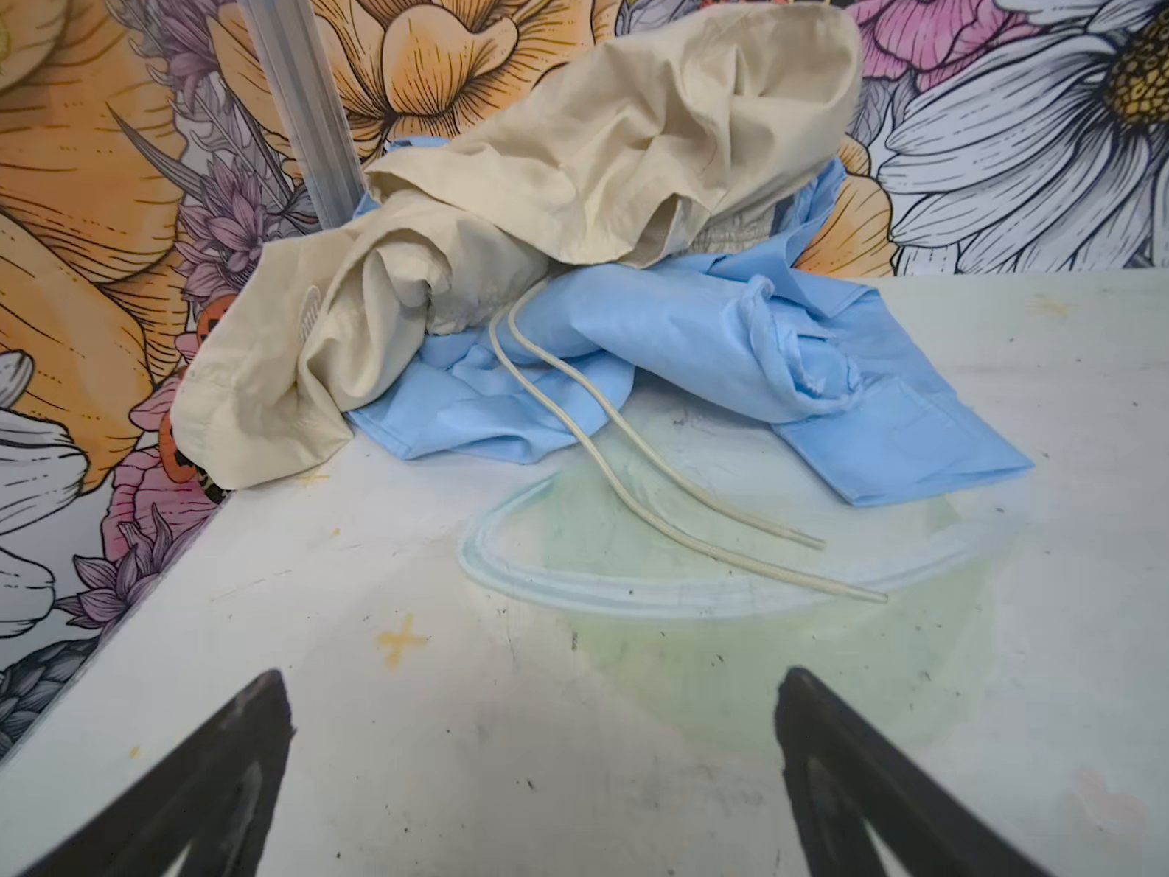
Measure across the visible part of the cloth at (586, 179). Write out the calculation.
Physical size ≈ 41.7 cm
Edge pixels: (172, 409), (856, 30)
Apparent size = √((856 − 172)² + (409 − 30)²) = 782 px
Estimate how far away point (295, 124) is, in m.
0.43
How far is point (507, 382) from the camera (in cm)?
32.4
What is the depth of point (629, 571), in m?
0.23
